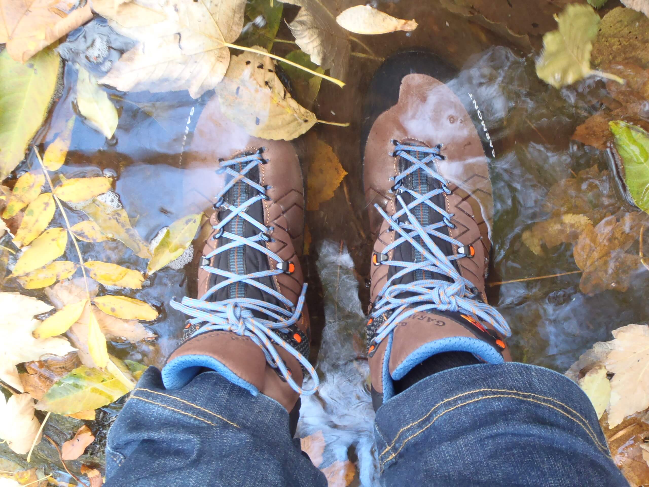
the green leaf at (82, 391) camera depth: 400 mm
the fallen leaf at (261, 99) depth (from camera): 357 mm
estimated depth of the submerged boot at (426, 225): 372 mm
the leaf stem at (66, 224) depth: 377 mm
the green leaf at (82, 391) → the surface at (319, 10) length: 374 mm
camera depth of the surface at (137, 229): 384 mm
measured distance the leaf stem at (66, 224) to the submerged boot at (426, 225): 293 mm
